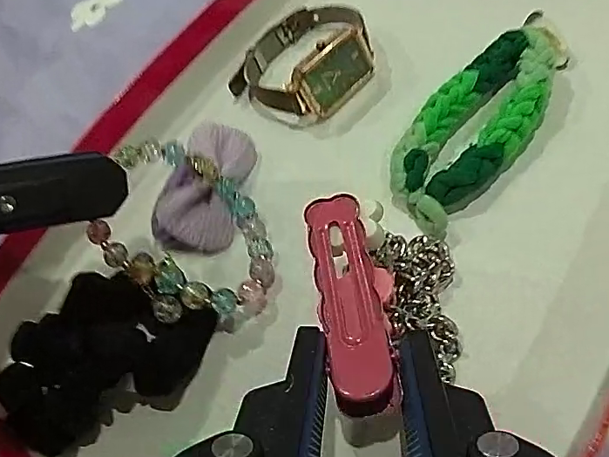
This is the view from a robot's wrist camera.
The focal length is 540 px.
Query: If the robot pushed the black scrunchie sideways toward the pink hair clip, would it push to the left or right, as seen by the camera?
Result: right
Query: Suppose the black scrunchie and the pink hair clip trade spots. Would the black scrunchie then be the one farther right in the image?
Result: yes
